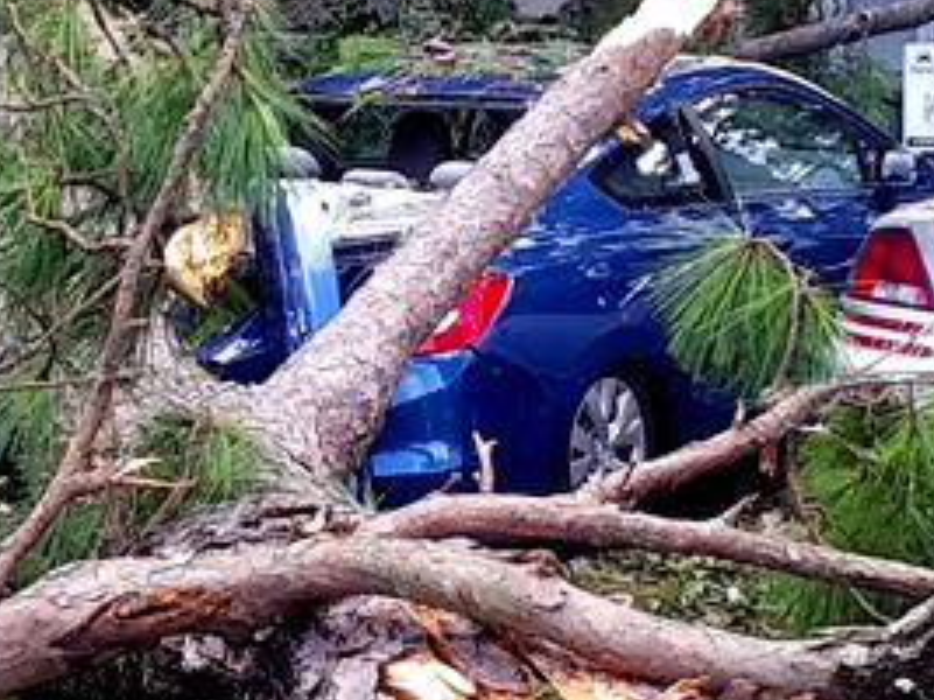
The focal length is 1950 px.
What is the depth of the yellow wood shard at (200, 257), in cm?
368.6
